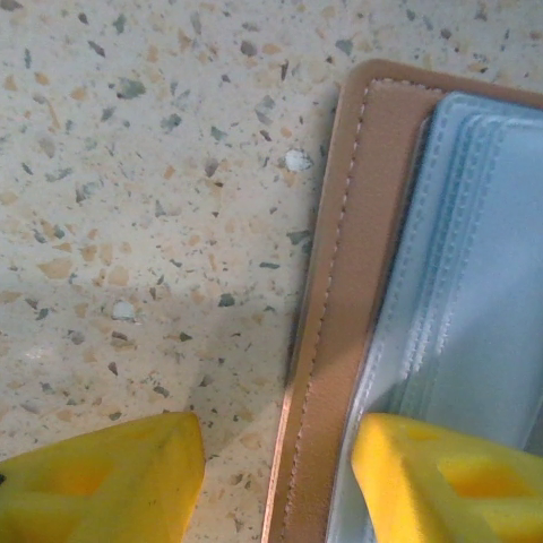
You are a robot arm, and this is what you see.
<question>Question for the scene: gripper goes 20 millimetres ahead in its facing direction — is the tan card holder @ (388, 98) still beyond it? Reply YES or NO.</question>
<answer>NO</answer>
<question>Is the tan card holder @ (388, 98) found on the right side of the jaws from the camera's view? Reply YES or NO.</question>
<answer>YES</answer>
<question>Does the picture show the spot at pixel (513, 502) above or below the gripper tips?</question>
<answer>below</answer>
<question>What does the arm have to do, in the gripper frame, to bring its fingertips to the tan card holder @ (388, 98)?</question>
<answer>right by 17 millimetres, up by 65 millimetres, forward by 9 millimetres</answer>
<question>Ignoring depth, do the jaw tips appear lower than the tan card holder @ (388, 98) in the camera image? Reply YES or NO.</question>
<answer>YES</answer>
